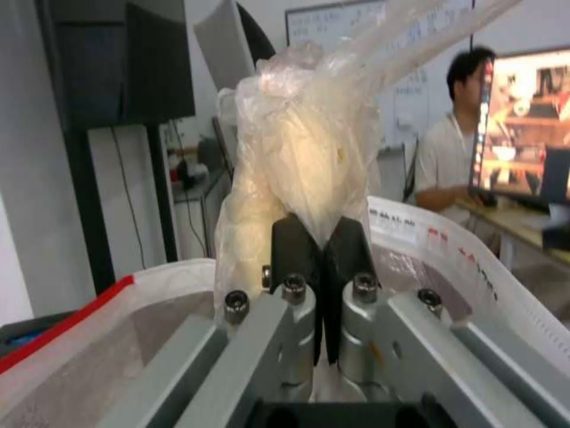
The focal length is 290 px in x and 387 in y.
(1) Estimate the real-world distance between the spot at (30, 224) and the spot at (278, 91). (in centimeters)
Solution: Roughly 84.0 cm in a straight line.
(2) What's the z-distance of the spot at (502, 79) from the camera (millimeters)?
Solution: It's 1018 mm away.
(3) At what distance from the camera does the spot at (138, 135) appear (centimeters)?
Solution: 126.6 cm or so.
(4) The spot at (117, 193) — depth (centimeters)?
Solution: Looks like 108.1 cm.
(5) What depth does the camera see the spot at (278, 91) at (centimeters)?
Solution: Close to 13.5 cm.
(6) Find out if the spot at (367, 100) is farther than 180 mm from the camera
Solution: no
